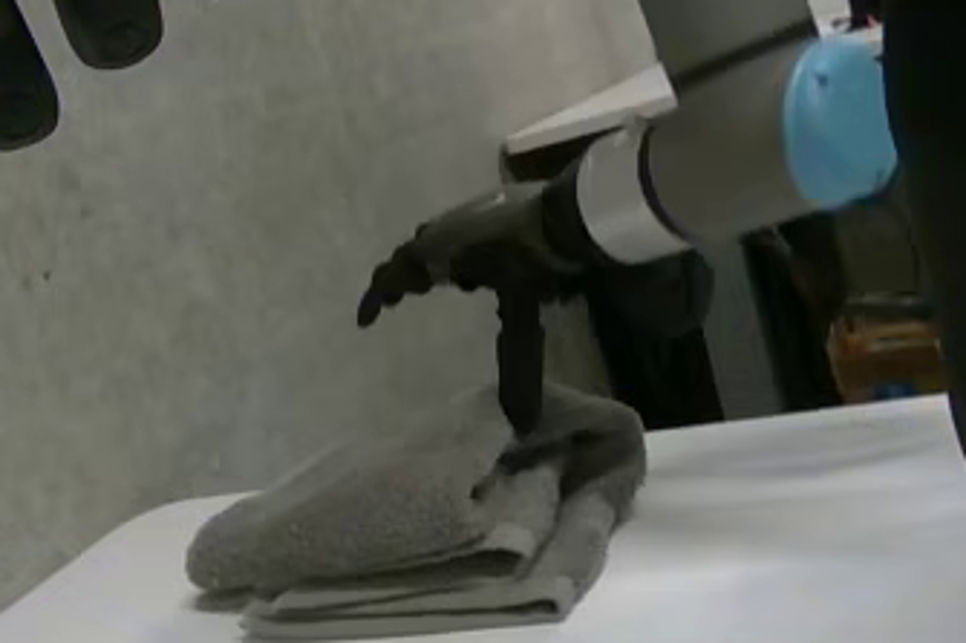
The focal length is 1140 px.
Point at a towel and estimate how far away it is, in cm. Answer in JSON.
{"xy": [445, 526], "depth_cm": 56.4}
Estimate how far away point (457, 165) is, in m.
1.61
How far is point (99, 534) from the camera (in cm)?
91.0
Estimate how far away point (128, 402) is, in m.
0.96
